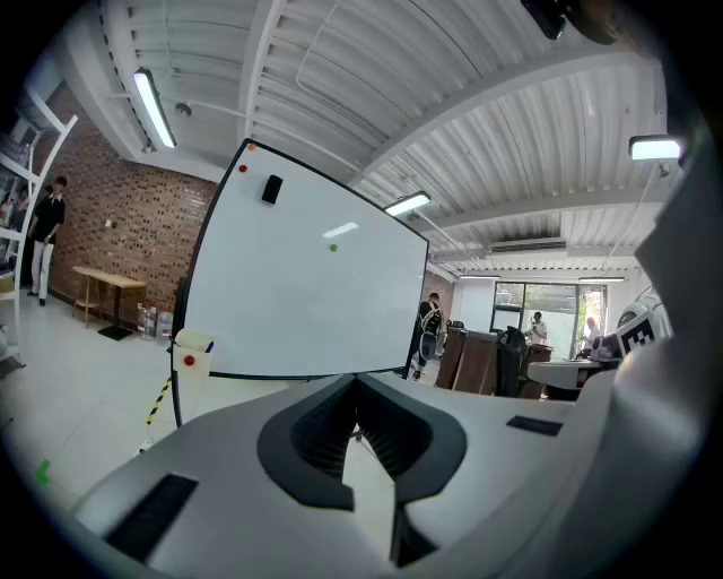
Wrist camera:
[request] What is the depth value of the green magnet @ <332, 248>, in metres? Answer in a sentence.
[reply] The green magnet @ <332, 248> is at a depth of 0.73 m.
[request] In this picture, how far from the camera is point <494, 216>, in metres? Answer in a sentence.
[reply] The range from the camera to point <494, 216> is 2.14 m.
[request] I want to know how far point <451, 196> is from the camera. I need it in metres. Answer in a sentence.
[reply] The scene depth at point <451, 196> is 2.26 m.
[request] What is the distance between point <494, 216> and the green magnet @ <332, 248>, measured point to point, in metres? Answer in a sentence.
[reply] Taking depth into account, point <494, 216> and the green magnet @ <332, 248> are 2.78 m apart.
